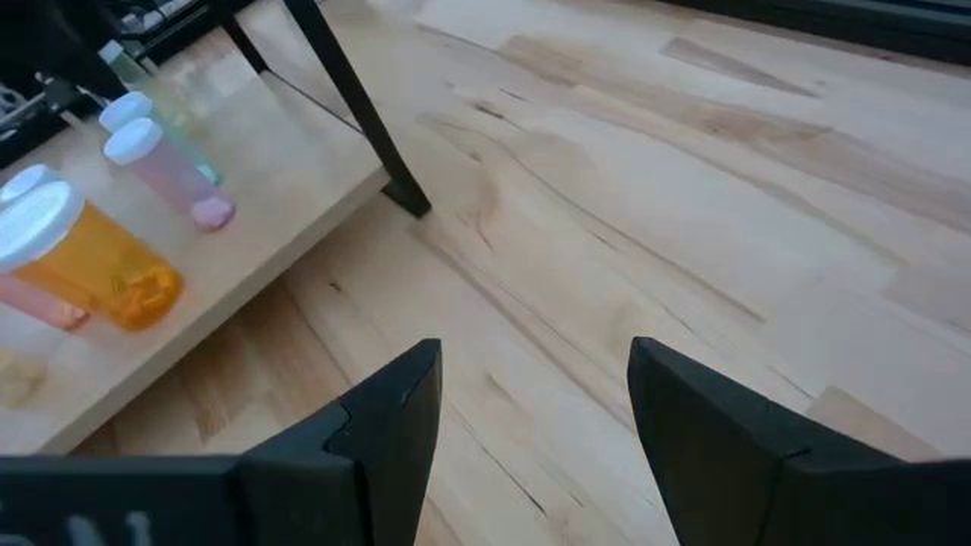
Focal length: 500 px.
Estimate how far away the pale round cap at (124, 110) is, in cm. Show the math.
Physical size ~ 2.8 cm
Edge pixels: (101, 122), (150, 98)
Size in the image = sqrt((150 - 101)**2 + (122 - 98)**2) = 55 px
Depth = focal length * physical size / size in the image = 500 * 2.8 / 55 = 25.5 cm
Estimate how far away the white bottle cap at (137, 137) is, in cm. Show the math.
Physical size ~ 2.6 cm
Edge pixels: (113, 161), (153, 122)
Size in the image = sqrt((153 - 113)**2 + (161 - 122)**2) = 56 px
Depth = focal length * physical size / size in the image = 500 * 2.6 / 56 = 23.2 cm
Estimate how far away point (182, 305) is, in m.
0.252
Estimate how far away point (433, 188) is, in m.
0.308
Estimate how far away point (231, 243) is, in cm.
27.0
